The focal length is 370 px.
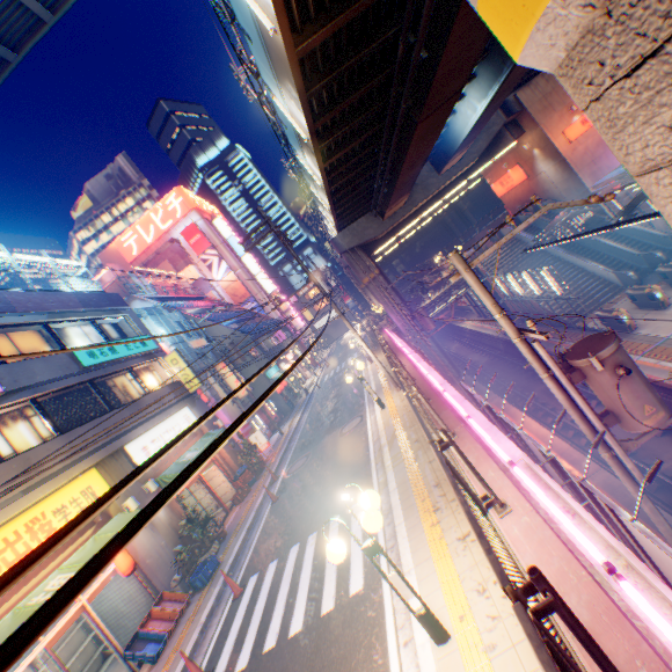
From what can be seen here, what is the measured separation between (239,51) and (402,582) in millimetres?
14724

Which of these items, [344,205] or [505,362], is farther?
[505,362]

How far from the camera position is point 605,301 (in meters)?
24.9

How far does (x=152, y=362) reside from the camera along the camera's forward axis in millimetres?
19531

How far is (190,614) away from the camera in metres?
11.0

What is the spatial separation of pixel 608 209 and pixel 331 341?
185 ft

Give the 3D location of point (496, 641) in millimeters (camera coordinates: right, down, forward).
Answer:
(1944, 3704, 4692)

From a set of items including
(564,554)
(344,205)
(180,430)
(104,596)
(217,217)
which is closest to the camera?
(564,554)

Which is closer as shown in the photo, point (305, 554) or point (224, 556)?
point (305, 554)

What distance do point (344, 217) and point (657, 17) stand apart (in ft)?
88.3

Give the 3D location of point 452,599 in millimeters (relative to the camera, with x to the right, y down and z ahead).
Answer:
(1686, 3827, 5579)

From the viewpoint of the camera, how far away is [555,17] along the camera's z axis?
1421mm

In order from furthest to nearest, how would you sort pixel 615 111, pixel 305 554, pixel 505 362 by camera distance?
pixel 505 362
pixel 305 554
pixel 615 111

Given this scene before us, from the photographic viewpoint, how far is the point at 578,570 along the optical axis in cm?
365

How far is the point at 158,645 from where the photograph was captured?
407 inches

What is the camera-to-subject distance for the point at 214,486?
19.5 metres

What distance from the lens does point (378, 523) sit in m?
4.66

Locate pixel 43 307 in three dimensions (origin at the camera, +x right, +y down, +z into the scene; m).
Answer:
(-12.14, -1.21, 14.97)

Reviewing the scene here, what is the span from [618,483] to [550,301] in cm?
1697

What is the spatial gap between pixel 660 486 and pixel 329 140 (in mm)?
16703

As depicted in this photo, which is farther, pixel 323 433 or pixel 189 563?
pixel 323 433

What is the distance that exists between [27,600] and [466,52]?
17.9 metres

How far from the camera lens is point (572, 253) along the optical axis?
2748cm
